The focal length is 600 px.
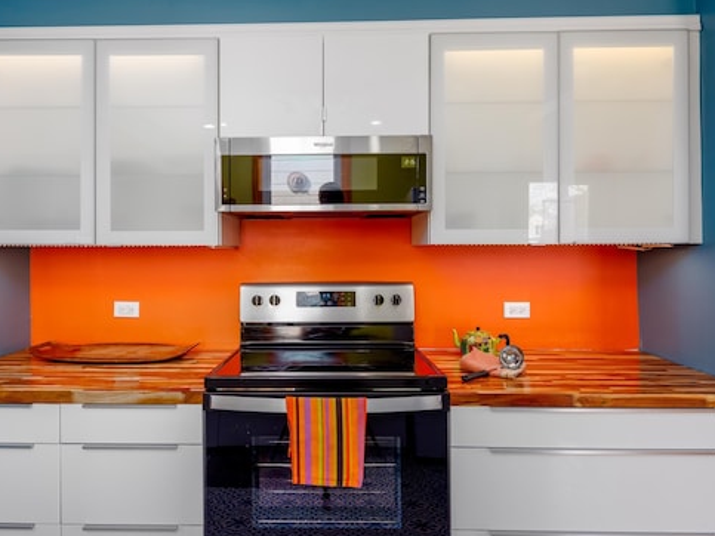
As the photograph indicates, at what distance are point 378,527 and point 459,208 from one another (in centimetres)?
117

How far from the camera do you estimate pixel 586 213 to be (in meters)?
2.33

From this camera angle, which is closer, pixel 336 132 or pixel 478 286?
pixel 336 132

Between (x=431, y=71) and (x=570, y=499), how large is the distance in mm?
1574

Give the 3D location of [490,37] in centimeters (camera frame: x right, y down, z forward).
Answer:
(50, -87, 230)

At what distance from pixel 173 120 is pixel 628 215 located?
1.77 meters

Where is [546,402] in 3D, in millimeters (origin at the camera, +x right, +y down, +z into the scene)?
(601, 426, 1980)

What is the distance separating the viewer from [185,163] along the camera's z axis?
229 cm

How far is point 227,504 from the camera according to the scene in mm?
1930

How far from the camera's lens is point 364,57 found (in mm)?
2288

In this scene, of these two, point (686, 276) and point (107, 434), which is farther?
point (686, 276)

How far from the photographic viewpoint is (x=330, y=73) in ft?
7.48

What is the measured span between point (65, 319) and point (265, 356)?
0.99m

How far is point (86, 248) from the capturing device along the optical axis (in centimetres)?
267

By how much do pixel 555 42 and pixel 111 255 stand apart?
6.76 ft

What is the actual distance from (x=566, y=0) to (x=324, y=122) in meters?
1.07

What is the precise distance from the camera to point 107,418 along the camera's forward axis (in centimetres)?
196

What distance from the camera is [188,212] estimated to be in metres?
2.30

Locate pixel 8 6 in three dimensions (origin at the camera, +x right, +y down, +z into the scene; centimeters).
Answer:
(-142, -107, 234)

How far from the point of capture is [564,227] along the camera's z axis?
7.63 ft

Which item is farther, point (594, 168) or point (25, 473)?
point (594, 168)
